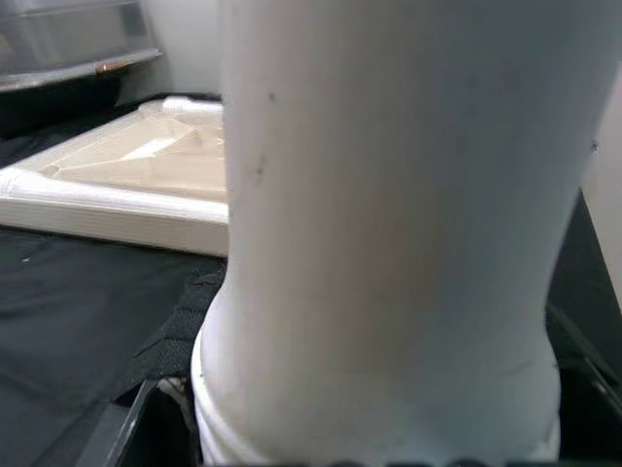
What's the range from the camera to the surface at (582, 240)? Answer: ~29.4 cm
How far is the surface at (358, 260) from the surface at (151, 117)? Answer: ~61.6 cm
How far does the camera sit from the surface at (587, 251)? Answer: ~28.3 cm
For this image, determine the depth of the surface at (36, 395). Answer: ~22.5 cm
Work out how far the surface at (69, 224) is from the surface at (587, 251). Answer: ~42.4 cm
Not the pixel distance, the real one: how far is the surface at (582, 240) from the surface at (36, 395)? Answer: ~37.9 cm
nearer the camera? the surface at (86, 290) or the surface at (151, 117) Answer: the surface at (86, 290)
